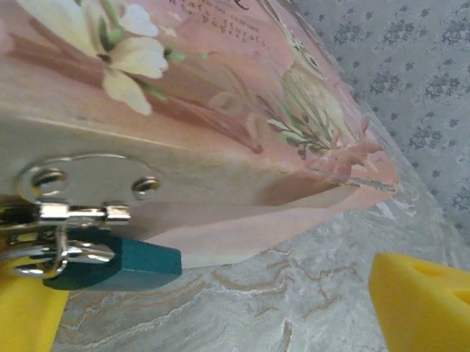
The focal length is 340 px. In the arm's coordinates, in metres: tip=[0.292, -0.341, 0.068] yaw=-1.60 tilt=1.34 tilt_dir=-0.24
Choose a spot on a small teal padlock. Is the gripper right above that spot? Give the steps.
Small teal padlock: pixel (142, 265)
Where the gripper would land: (125, 322)
Gap right in the image: about -0.023 m (measured in the arm's xy plane; from this camera angle, the point appears right of the landing spot)
Gap up in the image: about -0.006 m (measured in the arm's xy plane; from this camera angle, the point appears above the landing spot)
Image right, in the arm's axes = (cos(yaw), sin(yaw)) = (cos(-1.60), sin(-1.60)) = (-0.029, -1.000)
Image up, in the arm's axes = (-sin(yaw), cos(yaw)) = (1.000, -0.029)
Move = gap right * image right + gap up * image up = -0.023 * (-0.029, -1.000) + (-0.006) * (1.000, -0.029) = (-0.005, 0.023) m
New position = tip + move = (0.292, -0.341) + (-0.005, 0.023) = (0.287, -0.318) m
Distance to move = sqrt((-0.005)^2 + 0.023^2) = 0.024 m
Lined up (within 0.02 m)? 0.024 >= 0.02, so no
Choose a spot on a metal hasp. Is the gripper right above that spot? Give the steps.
Metal hasp: pixel (62, 243)
Where the gripper would land: (125, 322)
Gap right in the image: about -0.043 m
Gap up in the image: about -0.010 m (measured in the arm's xy plane; from this camera angle, the point appears above the landing spot)
Image right, in the arm's axes = (cos(yaw), sin(yaw)) = (cos(-1.60), sin(-1.60)) = (-0.029, -1.000)
Image up, in the arm's axes = (-sin(yaw), cos(yaw)) = (1.000, -0.029)
Move = gap right * image right + gap up * image up = -0.043 * (-0.029, -1.000) + (-0.010) * (1.000, -0.029) = (-0.009, 0.043) m
New position = tip + move = (0.292, -0.341) + (-0.009, 0.043) = (0.283, -0.298) m
Distance to move = sqrt((-0.009)^2 + 0.043^2) = 0.044 m
Lined up (within 0.02 m)? 0.044 >= 0.02, so no
